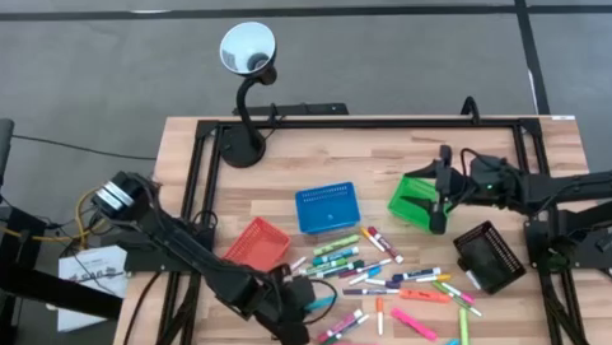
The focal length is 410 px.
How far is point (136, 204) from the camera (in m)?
0.699
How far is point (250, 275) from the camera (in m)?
0.736
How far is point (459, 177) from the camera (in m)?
0.813
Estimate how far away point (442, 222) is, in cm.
81.6
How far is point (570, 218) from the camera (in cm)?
88.9
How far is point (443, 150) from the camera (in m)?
0.849
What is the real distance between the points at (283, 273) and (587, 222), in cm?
65.8
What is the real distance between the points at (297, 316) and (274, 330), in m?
0.050
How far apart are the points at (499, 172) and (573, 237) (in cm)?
29.5
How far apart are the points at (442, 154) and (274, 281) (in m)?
0.460
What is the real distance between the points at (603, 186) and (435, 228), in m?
0.307
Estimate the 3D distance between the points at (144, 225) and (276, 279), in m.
0.331
